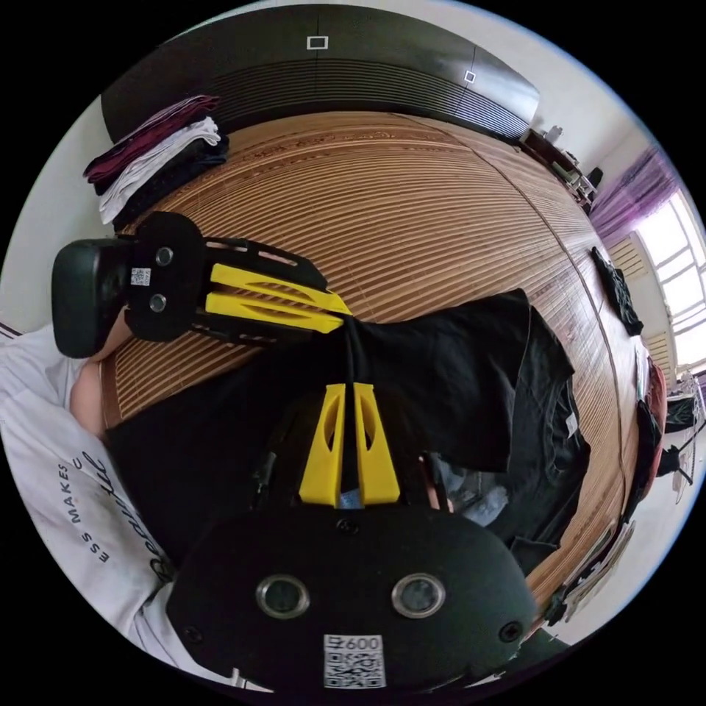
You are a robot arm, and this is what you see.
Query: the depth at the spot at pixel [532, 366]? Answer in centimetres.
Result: 31.0 centimetres
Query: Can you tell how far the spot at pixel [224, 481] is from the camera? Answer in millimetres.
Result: 231 millimetres
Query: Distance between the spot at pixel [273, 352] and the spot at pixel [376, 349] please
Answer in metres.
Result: 0.141 metres
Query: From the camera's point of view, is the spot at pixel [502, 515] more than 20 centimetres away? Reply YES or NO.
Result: YES
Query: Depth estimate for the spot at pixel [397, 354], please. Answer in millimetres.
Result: 282 millimetres
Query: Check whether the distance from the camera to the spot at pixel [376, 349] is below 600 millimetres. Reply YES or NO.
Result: YES
